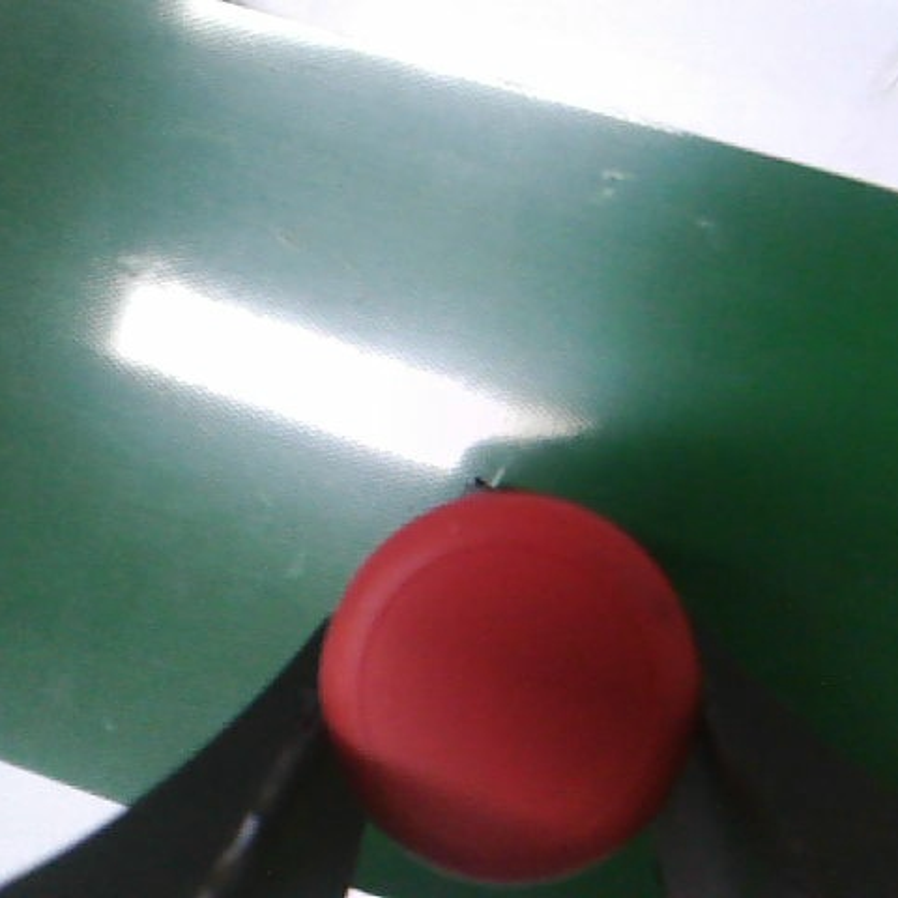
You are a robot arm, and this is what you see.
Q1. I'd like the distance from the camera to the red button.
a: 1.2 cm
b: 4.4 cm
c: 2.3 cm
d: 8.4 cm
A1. d: 8.4 cm

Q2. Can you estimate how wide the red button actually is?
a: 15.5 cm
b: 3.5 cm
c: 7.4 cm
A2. b: 3.5 cm

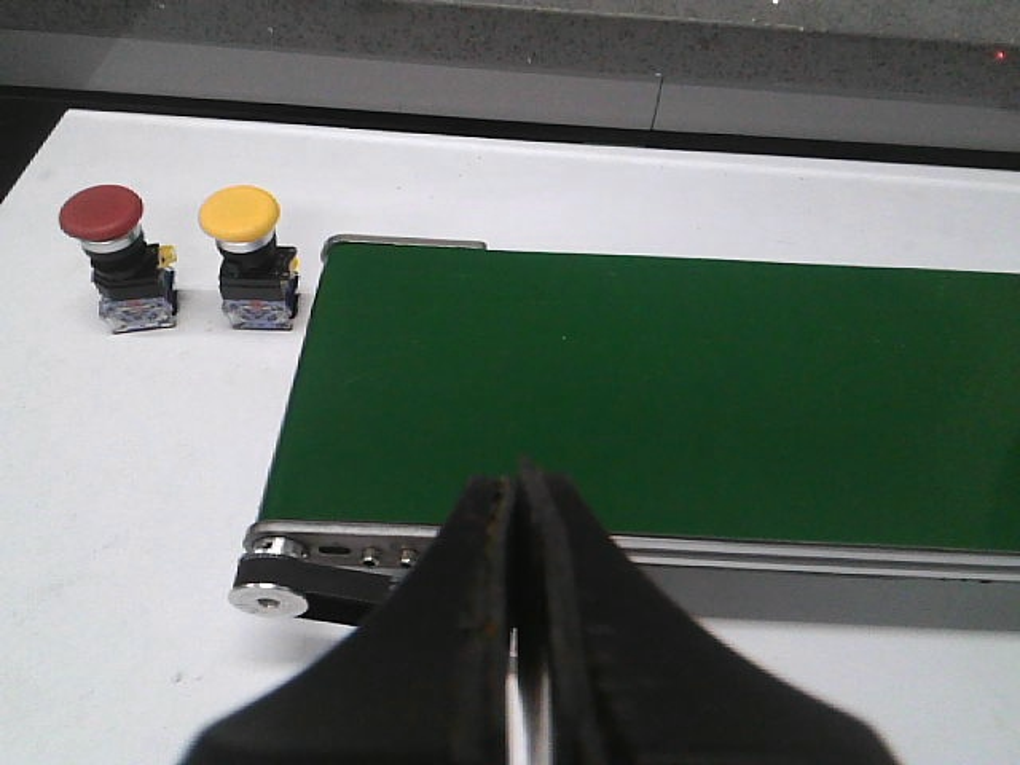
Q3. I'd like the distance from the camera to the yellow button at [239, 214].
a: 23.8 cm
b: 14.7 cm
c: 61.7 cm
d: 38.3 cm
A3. d: 38.3 cm

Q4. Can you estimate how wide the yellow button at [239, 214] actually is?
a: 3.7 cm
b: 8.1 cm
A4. a: 3.7 cm

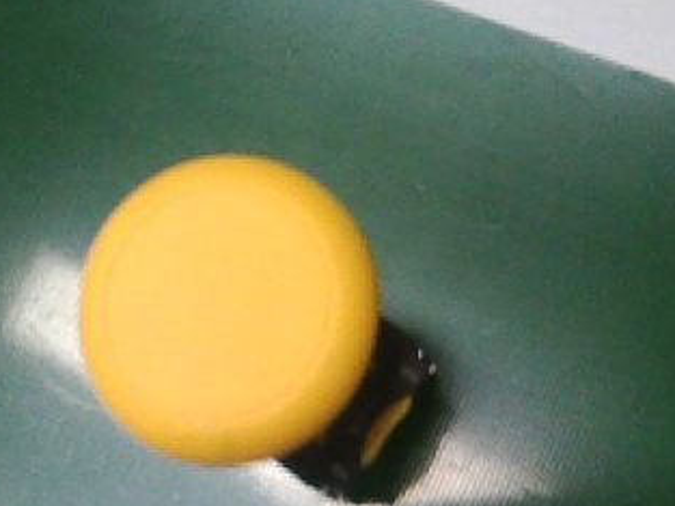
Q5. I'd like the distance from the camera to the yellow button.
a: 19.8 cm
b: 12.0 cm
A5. b: 12.0 cm

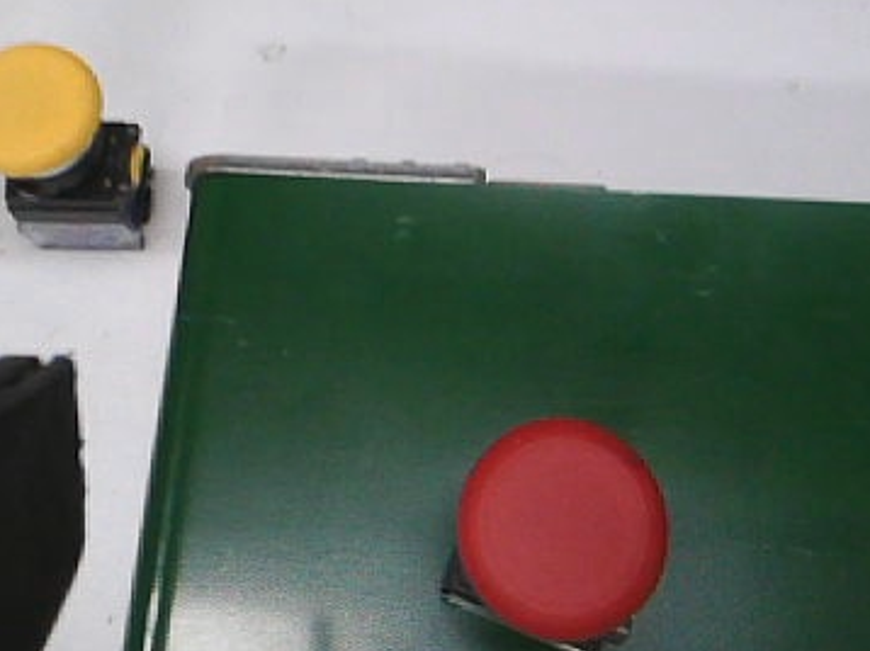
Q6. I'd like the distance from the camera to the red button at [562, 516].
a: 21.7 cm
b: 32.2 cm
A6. a: 21.7 cm

